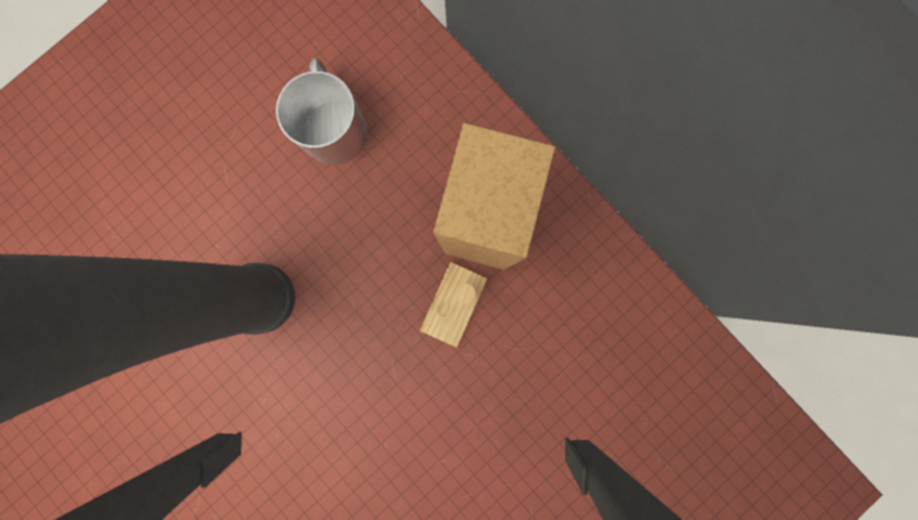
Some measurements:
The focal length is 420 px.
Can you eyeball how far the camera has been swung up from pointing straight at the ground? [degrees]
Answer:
Roughly 4°.
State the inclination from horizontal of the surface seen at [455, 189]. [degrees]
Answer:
Roughly 0°.
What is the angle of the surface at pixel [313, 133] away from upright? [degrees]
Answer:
Roughly 90°.
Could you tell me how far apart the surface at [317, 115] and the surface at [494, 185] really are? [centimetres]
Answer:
Roughly 33 centimeters.
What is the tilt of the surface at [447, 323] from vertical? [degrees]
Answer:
Roughly 90°.
